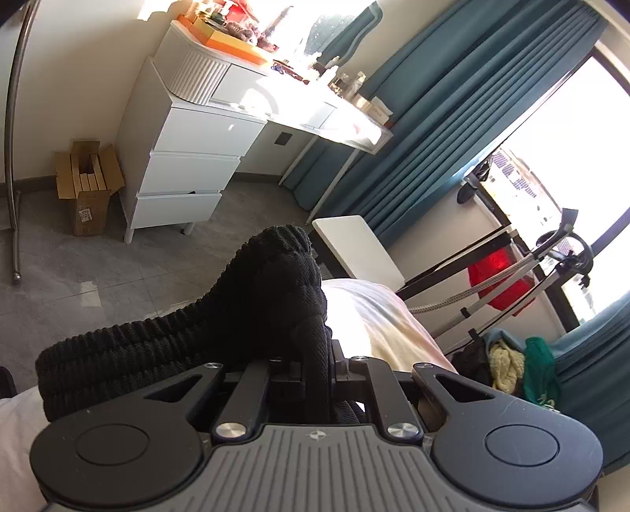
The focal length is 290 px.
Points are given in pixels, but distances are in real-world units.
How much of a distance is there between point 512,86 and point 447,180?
69.4 centimetres

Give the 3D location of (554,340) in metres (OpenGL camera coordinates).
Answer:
(1.341, -0.373, -1.243)

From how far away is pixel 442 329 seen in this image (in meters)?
1.226

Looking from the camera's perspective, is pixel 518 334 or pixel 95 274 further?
pixel 518 334

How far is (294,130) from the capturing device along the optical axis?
1.579 m

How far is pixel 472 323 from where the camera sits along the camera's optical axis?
1.438 m

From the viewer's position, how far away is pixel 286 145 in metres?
1.650

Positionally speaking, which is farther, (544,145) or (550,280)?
(544,145)

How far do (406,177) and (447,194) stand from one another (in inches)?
10.06

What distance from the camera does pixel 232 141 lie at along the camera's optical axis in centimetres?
87.5

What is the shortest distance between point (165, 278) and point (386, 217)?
3.919 ft

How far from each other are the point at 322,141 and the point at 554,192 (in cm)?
147.1

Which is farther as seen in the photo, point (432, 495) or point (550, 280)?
point (550, 280)

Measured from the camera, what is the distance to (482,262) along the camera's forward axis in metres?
1.117

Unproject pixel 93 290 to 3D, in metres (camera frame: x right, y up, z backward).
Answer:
(-0.777, -0.055, -0.796)

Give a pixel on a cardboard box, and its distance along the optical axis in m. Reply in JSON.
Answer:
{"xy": [89, 185], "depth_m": 0.768}

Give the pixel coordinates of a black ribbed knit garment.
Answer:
[251, 303]

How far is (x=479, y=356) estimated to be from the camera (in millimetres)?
1207

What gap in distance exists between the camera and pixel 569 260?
71.6 centimetres
